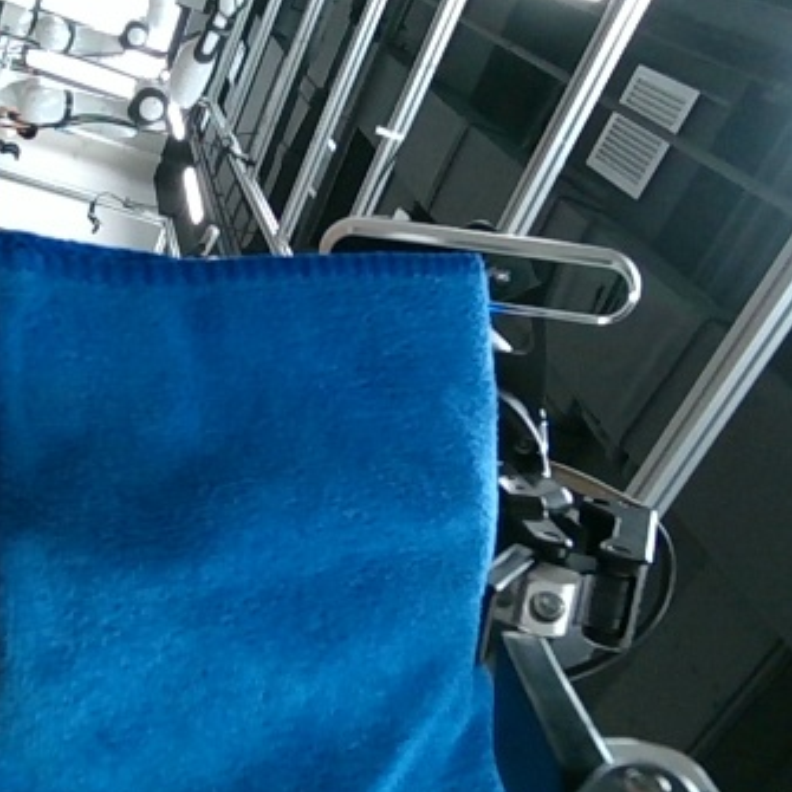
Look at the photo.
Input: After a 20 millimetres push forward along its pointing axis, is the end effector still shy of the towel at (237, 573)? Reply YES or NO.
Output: NO.
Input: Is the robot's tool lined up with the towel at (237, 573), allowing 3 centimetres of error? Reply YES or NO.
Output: YES.
